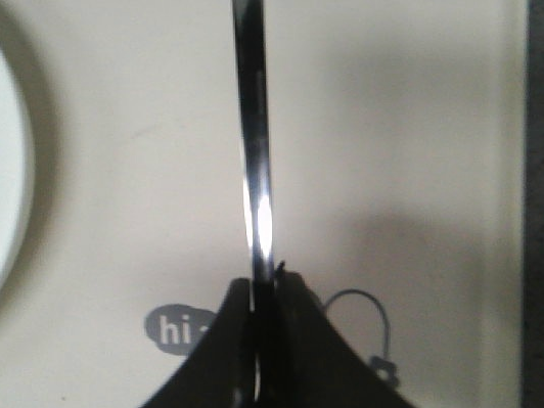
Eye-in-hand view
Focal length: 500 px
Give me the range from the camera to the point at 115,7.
20.0 cm
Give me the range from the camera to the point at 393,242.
18.4 cm
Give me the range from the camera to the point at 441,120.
18.4 cm
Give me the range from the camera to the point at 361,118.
18.8 cm
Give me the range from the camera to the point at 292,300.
10.1 cm
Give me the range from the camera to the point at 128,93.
19.8 cm
